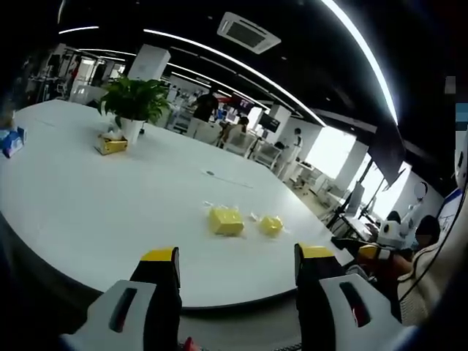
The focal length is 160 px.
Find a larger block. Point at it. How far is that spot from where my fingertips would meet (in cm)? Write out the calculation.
Where the fingertips would meet: at (234, 235), depth ≈ 12.4 cm
Larger block: at (225, 221), depth ≈ 41.4 cm
Ahead = object depth − fingertip depth = 41.4 − 12.4 = 29.0 cm
Right of the fingertips ≈ -2.9 cm
Down from the fingertips ≈ 7.5 cm
Total distance = √(ahead² + right² + down²) = √(29.0² + (-2.9)² + 7.5²) = 30.1 cm
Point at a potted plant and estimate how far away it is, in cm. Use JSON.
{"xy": [134, 103], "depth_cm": 49.0}
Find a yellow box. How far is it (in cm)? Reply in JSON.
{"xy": [110, 144], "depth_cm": 43.4}
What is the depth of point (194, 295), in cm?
21.8
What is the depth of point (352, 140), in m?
4.240
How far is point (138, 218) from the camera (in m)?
0.312
